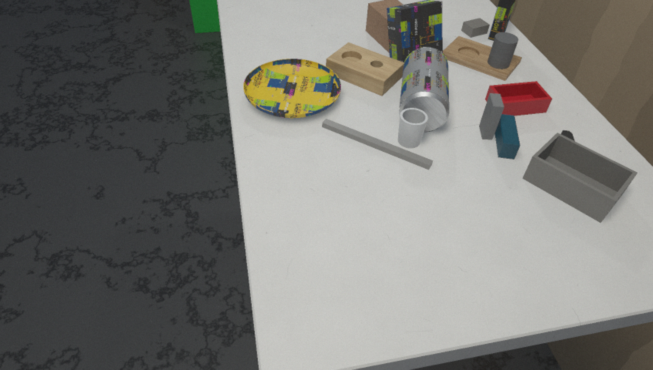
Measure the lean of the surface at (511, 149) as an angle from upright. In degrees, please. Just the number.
0
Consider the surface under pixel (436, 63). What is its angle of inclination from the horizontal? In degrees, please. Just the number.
18
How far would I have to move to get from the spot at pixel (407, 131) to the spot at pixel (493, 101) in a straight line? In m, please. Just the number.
0.120
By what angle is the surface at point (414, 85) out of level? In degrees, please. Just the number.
32
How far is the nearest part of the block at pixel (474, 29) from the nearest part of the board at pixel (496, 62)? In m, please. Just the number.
0.024
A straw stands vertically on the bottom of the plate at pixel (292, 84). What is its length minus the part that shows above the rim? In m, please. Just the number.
0.016
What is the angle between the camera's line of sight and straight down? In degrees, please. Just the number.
44
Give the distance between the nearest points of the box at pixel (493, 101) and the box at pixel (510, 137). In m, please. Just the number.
0.005
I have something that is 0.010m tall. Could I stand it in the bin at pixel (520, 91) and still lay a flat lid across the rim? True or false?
True
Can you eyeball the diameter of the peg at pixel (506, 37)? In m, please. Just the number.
0.036
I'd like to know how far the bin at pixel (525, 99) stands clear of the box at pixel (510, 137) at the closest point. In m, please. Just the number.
0.026
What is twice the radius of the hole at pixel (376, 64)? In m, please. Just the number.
0.020
